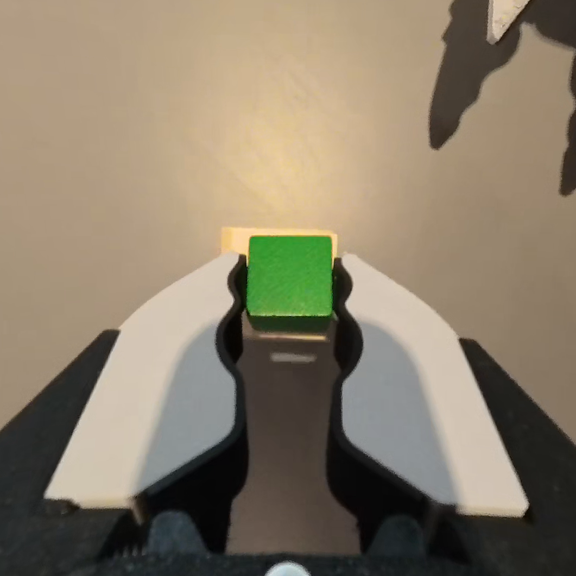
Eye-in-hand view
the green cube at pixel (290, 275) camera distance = 12.6 cm.
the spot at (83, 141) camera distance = 24.5 cm.
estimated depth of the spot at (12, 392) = 24.9 cm.
